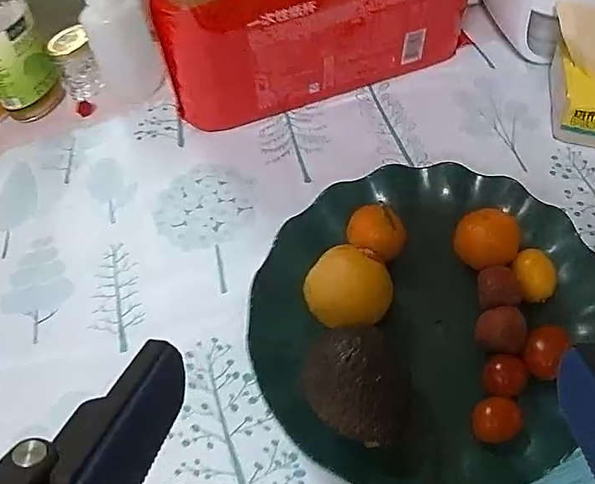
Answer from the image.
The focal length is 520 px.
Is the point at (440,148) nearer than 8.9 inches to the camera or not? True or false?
False.
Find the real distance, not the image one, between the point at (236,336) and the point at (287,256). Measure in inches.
Around 2.6 inches.
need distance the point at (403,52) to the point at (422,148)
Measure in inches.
Around 3.9 inches.
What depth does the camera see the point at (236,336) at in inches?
Around 13.7 inches.
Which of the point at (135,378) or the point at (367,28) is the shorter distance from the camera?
The point at (135,378).
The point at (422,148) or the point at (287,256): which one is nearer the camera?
The point at (287,256).
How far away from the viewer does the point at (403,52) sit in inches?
Around 17.6 inches.
